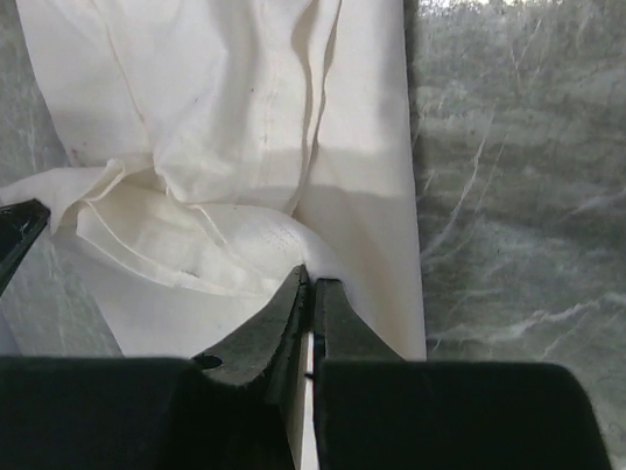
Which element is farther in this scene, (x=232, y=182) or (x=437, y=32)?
(x=232, y=182)

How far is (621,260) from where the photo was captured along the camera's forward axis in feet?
0.455

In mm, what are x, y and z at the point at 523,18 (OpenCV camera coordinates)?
(61, -63, 128)

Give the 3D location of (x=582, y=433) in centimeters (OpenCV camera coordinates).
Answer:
(1.8, 1.3, 3.1)

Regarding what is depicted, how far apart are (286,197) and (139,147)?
0.106 metres

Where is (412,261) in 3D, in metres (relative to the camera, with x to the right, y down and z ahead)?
(0.039, 0.010, 0.180)

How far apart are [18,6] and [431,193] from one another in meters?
0.267

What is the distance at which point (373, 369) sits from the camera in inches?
1.32

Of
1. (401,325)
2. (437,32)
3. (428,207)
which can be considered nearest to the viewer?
(437,32)

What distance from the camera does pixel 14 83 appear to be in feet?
1.108

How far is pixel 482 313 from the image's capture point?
177 mm

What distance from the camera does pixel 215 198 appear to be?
0.712ft

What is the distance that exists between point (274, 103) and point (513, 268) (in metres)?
0.111

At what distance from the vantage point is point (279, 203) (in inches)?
7.90

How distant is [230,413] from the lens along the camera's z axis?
4.7 cm

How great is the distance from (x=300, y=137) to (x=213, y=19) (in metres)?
0.054

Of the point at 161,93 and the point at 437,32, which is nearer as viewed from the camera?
the point at 437,32

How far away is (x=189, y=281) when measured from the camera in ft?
0.776

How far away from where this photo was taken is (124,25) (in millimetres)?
220

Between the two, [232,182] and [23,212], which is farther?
[23,212]

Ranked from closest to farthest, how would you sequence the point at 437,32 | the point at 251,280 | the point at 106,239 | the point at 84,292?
the point at 437,32 < the point at 251,280 < the point at 106,239 < the point at 84,292

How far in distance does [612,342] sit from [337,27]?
5.60 inches

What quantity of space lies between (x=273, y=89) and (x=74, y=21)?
0.457 feet
